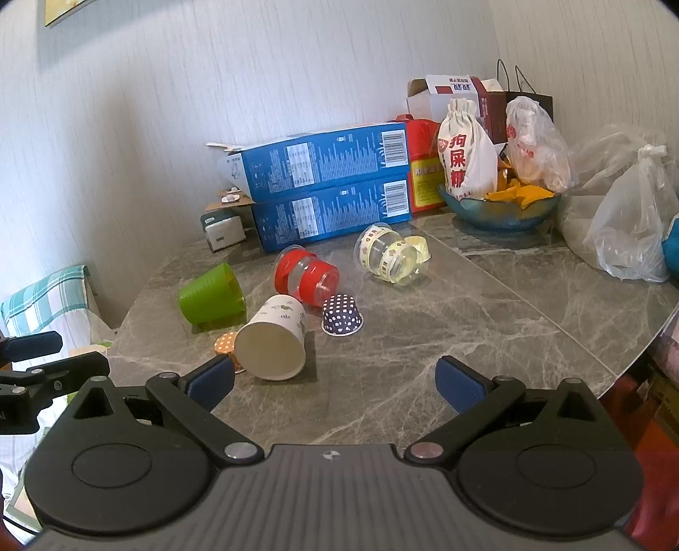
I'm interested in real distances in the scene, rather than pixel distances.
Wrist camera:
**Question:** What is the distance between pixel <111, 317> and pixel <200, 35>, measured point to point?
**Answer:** ~84.9 centimetres

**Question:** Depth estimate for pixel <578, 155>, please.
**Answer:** Pixel <578, 155> sits about 41.6 centimetres away.

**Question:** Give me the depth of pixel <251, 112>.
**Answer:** Somewhere near 69.4 centimetres.

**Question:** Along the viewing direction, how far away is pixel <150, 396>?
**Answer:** 7.6 centimetres.

